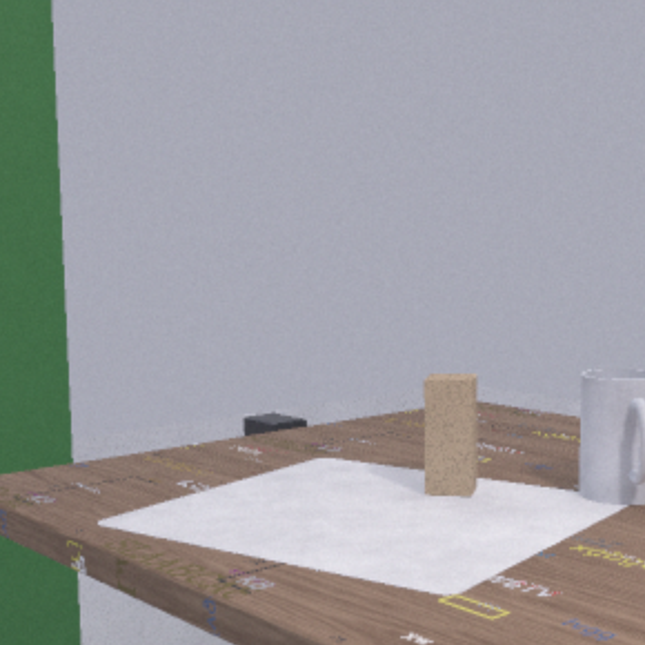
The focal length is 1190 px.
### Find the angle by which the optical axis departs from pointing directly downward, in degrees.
85

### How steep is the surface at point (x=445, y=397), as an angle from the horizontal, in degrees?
90

